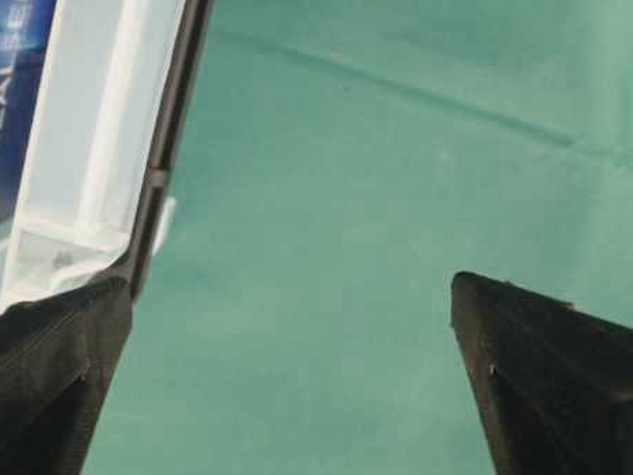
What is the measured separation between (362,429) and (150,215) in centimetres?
16.9

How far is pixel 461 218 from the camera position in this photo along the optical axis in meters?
0.378

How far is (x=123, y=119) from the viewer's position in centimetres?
21.5

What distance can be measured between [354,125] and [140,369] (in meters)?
0.144

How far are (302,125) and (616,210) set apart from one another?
0.434 ft

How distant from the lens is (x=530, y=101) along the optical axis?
36.5 centimetres

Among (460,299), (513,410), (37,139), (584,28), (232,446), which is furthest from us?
(232,446)

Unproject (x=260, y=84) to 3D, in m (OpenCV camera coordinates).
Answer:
(-0.023, -0.062, 0.371)

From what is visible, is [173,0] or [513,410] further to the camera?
[173,0]

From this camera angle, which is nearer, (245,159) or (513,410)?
(513,410)

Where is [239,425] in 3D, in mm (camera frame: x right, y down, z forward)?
(-35, 84, 406)

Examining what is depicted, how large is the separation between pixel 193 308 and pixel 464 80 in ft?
0.489

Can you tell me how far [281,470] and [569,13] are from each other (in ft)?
0.753

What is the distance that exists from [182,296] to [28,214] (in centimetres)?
18.1

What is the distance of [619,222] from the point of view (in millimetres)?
374

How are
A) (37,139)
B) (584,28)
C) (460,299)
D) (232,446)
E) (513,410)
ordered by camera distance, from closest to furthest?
(513,410)
(460,299)
(37,139)
(584,28)
(232,446)

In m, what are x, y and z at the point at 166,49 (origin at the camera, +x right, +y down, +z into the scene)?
(-0.036, -0.045, 0.217)

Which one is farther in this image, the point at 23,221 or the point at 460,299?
the point at 23,221

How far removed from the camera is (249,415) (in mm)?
405

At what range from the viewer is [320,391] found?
400 mm

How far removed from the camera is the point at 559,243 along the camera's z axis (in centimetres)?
37.8

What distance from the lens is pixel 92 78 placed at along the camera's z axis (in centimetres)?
20.9

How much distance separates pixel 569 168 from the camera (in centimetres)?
37.0
